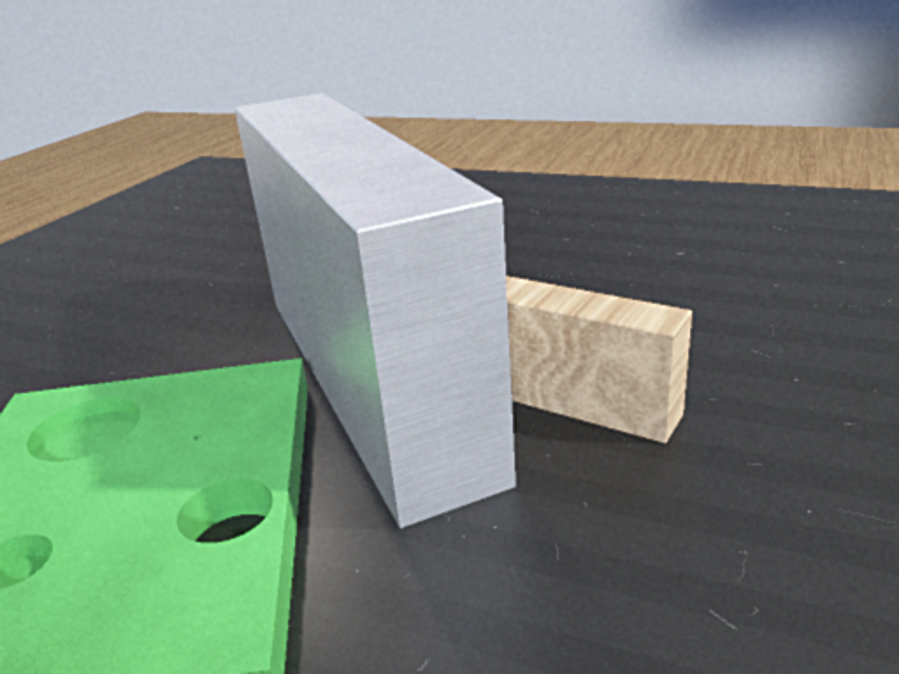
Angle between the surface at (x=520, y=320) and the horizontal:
90 degrees
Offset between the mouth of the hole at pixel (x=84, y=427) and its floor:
1 centimetre
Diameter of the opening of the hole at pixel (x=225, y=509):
4 centimetres
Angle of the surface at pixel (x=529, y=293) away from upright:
90 degrees
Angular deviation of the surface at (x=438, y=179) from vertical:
90 degrees
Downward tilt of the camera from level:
29 degrees
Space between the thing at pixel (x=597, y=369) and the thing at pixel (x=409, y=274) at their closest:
2 centimetres
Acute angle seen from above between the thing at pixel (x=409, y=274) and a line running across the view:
66 degrees
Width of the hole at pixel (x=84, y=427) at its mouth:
5 centimetres
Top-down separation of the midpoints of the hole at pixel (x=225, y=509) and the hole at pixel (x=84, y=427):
11 centimetres
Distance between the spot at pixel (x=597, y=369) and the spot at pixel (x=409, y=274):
13 centimetres
